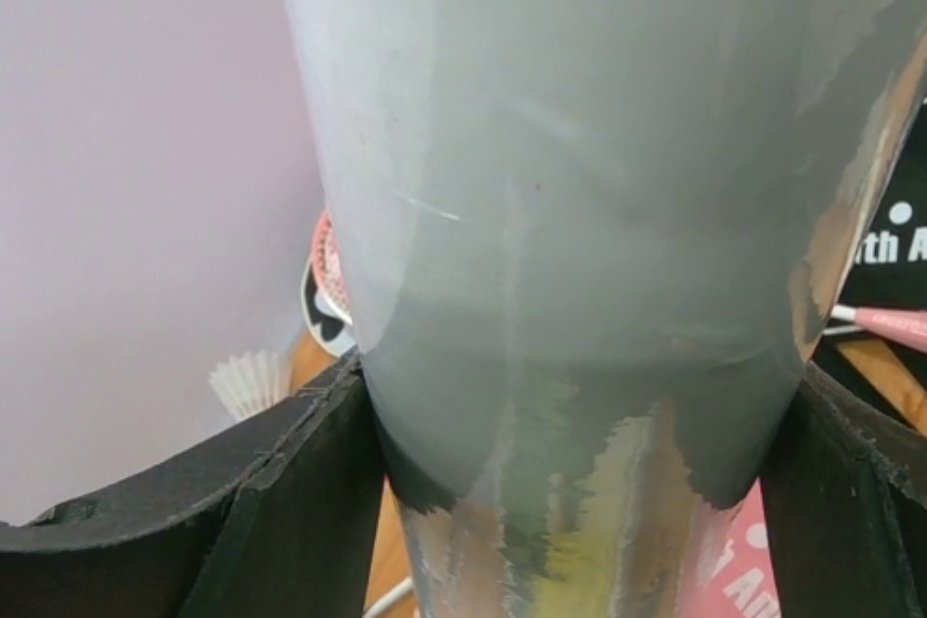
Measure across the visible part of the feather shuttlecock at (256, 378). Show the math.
Physical size ≈ 5.7 cm
Edges: (219, 397), (287, 363)
Size in pixels = sqrt((287 - 219)^2 + (397 - 363)^2) = 76 px
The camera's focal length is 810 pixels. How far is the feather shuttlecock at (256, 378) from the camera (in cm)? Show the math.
Distance = focal length * physical size / size in pixels = 810 * 5.7 / 76 = 60.8 cm
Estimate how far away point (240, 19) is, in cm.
64.5
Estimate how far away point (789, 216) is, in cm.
7.7
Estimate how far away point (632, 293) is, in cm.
7.8
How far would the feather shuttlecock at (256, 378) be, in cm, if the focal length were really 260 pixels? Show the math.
Distance = focal length * physical size / size in pixels = 260 * 5.7 / 76 = 19.5 cm
